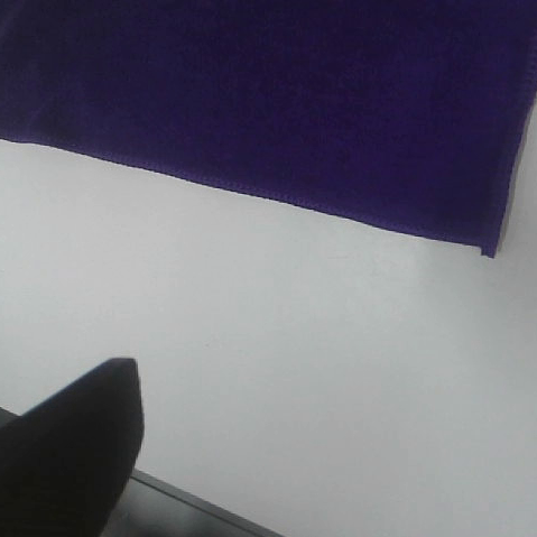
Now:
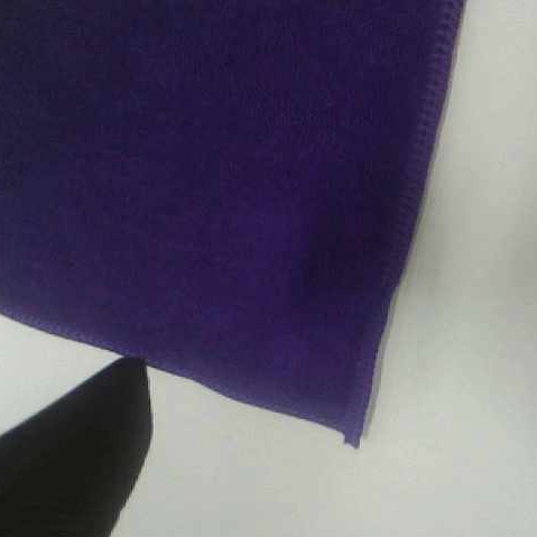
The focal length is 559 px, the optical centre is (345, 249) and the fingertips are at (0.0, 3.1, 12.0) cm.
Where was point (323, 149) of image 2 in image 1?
out of view
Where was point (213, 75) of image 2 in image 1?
out of view
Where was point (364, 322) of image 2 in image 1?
[500, 143]
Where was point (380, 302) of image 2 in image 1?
[515, 124]
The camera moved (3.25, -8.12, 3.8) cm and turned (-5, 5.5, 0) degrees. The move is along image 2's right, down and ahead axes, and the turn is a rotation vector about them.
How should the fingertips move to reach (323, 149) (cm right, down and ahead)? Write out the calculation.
In image 1: out of view, so can't triangulate
Estimated depth ≈ 16.1 cm
Right of the camera = (x − centre x) × depth ÷ focal length = (323 − 345) × 16.1 ÷ 559 = -0.6 cm
Down from the camera = (y − centre y) × depth ÷ focal length = (149 − 249) × 16.1 ÷ 559 = -2.9 cm
Offset = (right, down, depth) − fingertips = (-0.6, -2.9, 16.1) − (0.0, 3.1, 12.0) = (-0.6, -6.0, 4.1) cm
Between the fingers? no
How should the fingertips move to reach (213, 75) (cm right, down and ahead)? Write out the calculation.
In image 1: out of view, so can't triangulate
Estimated depth ≈ 16.4 cm
Right of the camera = (x − centre x) × depth ÷ focal length = (213 − 345) × 16.4 ÷ 559 = -3.9 cm
Down from the camera = (y − centre y) × depth ÷ focal length = (75 − 249) × 16.4 ÷ 559 = -5.1 cm
Offset = (right, down, depth) − fingertips = (-3.9, -5.1, 16.4) − (0.0, 3.1, 12.0) = (-3.9, -8.2, 4.4) cm
Between the fingers? no
